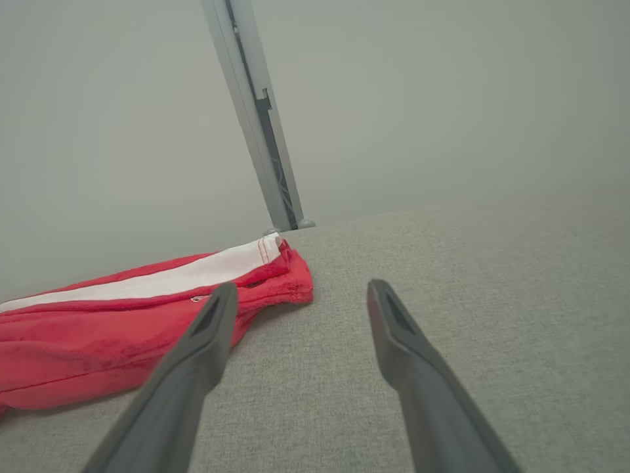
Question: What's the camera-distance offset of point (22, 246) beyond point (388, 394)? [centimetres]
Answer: 53.8 cm.

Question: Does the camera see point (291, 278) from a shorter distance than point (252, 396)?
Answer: No.

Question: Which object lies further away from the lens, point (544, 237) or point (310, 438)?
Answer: Point (544, 237).

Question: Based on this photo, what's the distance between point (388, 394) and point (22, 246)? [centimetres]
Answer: 90.5 cm.

